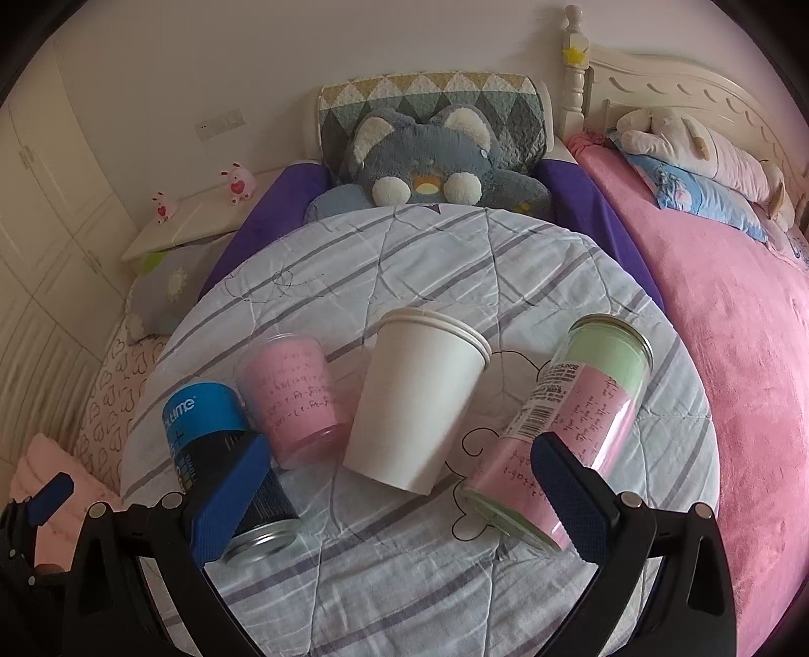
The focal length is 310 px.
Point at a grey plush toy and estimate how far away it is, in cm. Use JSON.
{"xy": [400, 160], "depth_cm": 68.1}
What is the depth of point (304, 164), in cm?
80.6
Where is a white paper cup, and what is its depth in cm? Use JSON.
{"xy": [428, 359], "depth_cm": 16.3}
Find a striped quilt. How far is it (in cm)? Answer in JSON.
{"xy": [386, 571], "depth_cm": 15.4}
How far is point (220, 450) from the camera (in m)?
0.153
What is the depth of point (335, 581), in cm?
15.2
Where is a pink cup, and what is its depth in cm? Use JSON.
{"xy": [282, 377], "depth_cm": 17.3}
